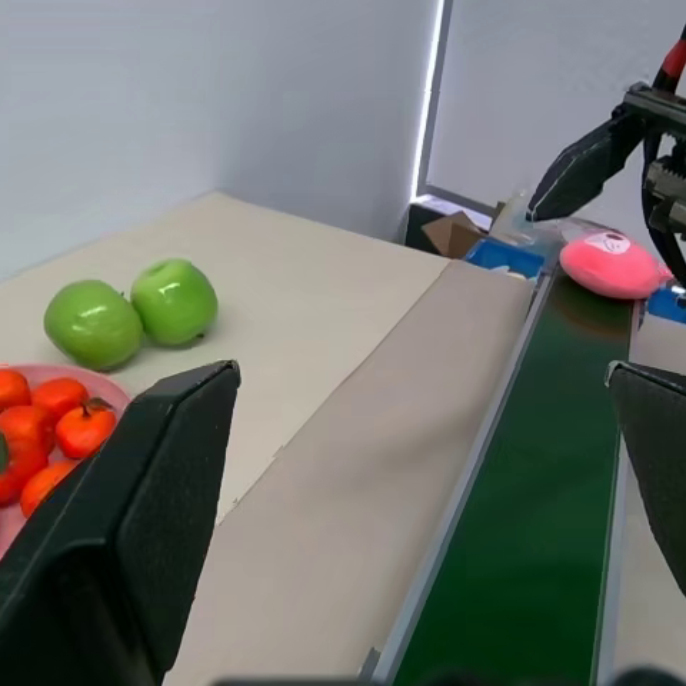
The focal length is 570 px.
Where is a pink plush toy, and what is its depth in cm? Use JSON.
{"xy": [610, 265], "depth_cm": 59.9}
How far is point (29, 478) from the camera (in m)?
0.35
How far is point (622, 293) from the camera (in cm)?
59.2
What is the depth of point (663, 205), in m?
0.23
